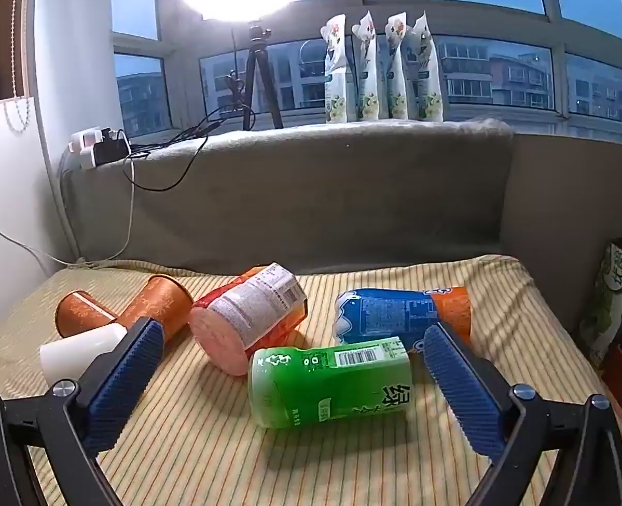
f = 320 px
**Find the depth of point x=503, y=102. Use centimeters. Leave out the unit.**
101.3

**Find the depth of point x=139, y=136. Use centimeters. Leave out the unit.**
96.7

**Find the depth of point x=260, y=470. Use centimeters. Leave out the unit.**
19.2

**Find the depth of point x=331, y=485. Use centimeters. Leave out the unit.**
17.8

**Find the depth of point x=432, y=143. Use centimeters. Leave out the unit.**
40.5

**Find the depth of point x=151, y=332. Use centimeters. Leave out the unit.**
9.3

